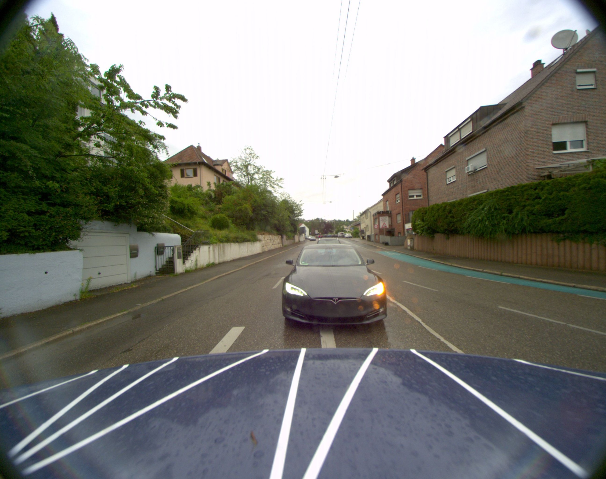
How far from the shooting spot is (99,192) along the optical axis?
294 inches

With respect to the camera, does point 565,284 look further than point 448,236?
No

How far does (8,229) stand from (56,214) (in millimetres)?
947

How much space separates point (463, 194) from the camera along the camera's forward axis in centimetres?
1711

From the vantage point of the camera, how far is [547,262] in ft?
32.3

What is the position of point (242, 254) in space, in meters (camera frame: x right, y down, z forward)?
(-5.48, 1.12, 18.78)

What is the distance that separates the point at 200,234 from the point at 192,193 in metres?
14.0

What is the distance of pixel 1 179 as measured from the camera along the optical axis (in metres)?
4.46

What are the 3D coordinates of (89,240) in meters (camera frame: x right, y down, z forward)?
(-7.78, -0.06, 7.70)

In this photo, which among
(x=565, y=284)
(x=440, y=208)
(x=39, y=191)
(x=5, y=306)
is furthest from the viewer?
(x=440, y=208)

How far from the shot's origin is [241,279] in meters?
9.71

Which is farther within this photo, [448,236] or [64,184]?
[448,236]

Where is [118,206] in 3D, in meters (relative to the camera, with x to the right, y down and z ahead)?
(-7.19, -1.36, 8.24)

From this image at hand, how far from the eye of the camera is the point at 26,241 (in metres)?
5.20

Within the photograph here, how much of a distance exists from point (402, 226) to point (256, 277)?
25075mm

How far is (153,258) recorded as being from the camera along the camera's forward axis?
35.0 ft

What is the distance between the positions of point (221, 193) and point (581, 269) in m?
27.7

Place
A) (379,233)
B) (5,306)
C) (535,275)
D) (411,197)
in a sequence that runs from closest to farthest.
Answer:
(5,306), (535,275), (411,197), (379,233)

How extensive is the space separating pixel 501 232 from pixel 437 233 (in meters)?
5.68

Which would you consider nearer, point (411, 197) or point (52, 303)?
point (52, 303)

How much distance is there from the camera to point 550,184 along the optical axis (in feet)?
31.0

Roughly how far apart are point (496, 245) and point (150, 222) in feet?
57.2

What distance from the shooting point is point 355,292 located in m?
3.63
